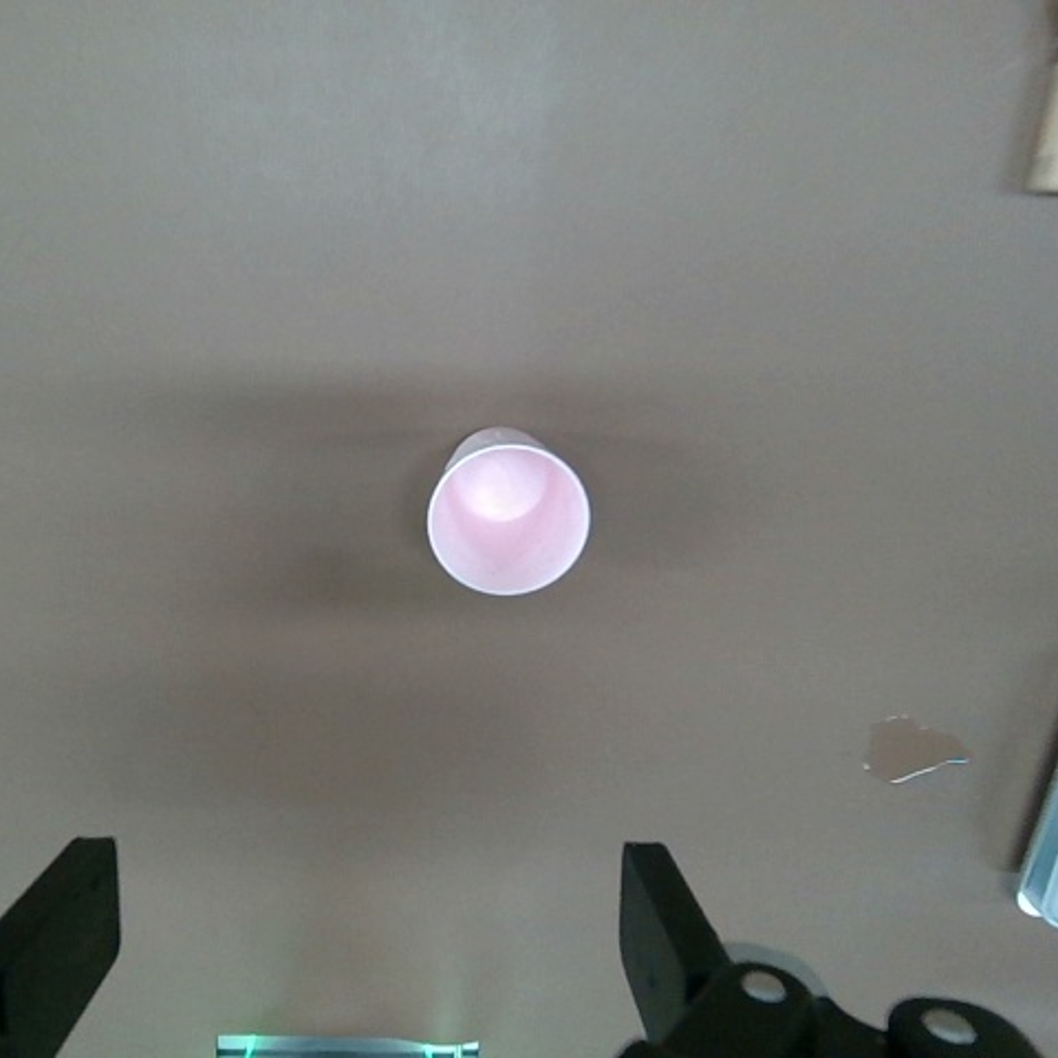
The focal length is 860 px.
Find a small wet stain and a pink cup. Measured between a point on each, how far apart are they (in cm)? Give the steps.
Small wet stain: at (902, 750), depth: about 55.4 cm
Pink cup: at (505, 519), depth: about 48.6 cm
Difference in the image plane: about 30.5 cm
Depth difference = 55.4 - 48.6 = 6.8 cm
Straight-line distance = sqrt(difference in the image plane^2 + depth difference^2) = sqrt(30.5^2 + 6.8^2) = 31.2 cm
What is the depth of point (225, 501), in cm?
48.8
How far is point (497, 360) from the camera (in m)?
0.46
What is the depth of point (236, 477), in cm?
48.3
